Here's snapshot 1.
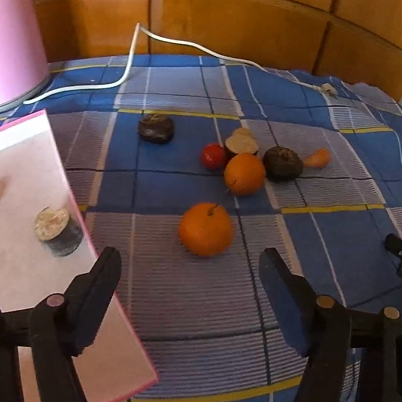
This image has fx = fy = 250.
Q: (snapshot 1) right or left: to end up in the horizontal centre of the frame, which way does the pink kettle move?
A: right
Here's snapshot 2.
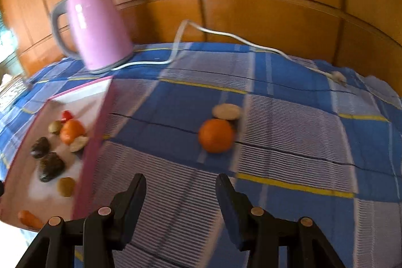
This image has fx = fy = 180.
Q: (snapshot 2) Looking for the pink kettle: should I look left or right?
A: left
